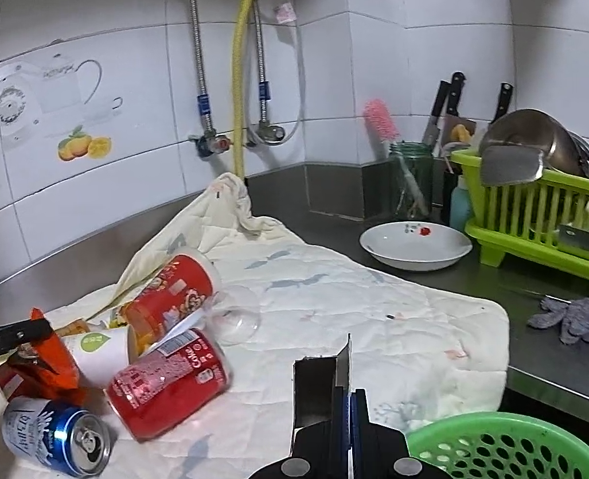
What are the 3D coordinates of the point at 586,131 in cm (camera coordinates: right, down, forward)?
(59.4, -27.3, 53.7)

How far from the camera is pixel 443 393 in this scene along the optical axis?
0.304 metres

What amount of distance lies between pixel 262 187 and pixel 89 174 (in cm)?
37.7

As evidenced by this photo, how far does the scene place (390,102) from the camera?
78.2 centimetres

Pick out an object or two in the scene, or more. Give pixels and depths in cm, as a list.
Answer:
- quilted cloth (344, 316): 40.8 cm
- green basket (546, 458): 23.4 cm

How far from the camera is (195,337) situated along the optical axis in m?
0.301

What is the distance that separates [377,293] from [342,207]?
0.385 m

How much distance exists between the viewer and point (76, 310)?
19.20 inches

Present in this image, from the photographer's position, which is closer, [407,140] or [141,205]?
[141,205]

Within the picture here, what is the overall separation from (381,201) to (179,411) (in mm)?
630

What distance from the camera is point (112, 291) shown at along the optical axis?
0.532 m

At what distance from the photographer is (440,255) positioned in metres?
0.545

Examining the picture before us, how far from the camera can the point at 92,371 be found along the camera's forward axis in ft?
0.935

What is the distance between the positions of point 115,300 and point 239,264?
0.223 m

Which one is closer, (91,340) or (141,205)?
(91,340)

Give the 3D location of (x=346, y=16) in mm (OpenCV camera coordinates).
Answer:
(88, -486, 646)

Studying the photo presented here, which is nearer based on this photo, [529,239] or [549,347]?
[549,347]

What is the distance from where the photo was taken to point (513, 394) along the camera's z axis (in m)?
0.294
